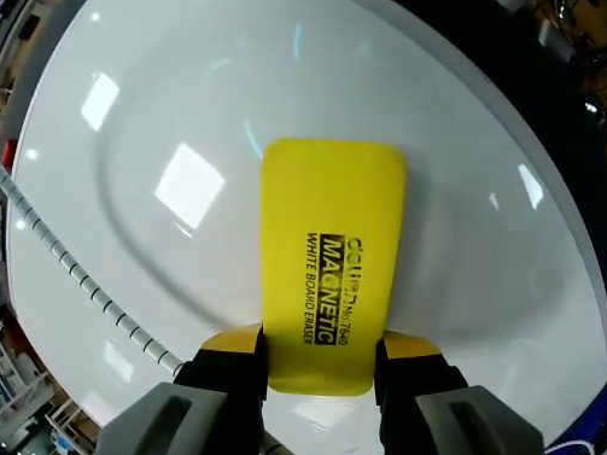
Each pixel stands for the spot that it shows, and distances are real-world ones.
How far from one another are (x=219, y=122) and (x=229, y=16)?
0.067m

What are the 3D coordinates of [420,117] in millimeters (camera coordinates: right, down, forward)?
(54, -51, 101)

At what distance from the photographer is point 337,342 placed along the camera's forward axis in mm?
87

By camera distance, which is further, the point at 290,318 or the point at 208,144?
the point at 208,144

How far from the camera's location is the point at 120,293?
0.137m

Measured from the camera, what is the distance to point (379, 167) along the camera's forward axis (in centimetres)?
7.6

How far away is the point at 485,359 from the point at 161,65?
0.883ft

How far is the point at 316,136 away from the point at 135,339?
18.0cm

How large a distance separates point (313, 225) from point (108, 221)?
5.45 inches

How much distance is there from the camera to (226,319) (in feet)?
0.421

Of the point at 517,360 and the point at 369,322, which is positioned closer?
the point at 369,322

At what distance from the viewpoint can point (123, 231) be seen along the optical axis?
12.8 cm

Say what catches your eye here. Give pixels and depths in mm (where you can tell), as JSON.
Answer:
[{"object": "white cable", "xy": [87, 284]}, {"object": "eraser", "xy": [330, 258], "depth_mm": 82}]

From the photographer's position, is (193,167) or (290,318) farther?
(193,167)

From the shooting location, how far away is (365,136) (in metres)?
0.106

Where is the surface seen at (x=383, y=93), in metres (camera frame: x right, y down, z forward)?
(0.036, -0.062, 0.101)

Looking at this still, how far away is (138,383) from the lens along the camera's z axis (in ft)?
0.500

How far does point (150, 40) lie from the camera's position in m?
0.107
